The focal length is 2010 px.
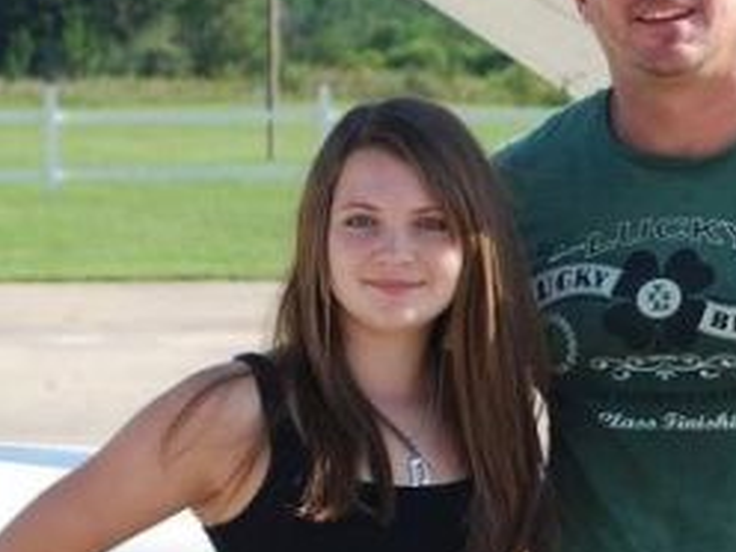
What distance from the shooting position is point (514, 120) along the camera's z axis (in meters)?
24.1

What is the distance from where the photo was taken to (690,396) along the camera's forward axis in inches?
80.1

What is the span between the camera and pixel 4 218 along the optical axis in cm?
1978

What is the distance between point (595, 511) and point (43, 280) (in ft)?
43.5

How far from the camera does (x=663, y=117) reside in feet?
6.70

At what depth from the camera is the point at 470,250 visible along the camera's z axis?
78.4 inches

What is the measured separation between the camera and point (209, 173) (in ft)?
72.3

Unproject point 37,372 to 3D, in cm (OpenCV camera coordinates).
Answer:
(-172, 50, 1073)

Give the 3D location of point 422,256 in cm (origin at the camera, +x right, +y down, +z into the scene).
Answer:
(5, -2, 199)

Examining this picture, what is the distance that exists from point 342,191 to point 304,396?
0.21 m

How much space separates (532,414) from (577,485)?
11cm

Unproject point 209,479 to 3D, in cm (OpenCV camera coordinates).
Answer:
(-15, 20, 196)

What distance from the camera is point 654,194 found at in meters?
2.03

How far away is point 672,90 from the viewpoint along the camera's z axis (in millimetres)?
2007

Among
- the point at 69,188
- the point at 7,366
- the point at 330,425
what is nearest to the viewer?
the point at 330,425

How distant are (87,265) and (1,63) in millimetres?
62113

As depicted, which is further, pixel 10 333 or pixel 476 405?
pixel 10 333

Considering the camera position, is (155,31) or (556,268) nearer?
(556,268)

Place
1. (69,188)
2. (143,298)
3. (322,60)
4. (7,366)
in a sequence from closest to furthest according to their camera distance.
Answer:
(7,366) → (143,298) → (69,188) → (322,60)

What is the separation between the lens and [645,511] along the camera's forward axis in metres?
2.04

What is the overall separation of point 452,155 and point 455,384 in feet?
0.76

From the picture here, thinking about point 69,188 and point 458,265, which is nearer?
point 458,265

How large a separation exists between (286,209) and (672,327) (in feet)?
64.6
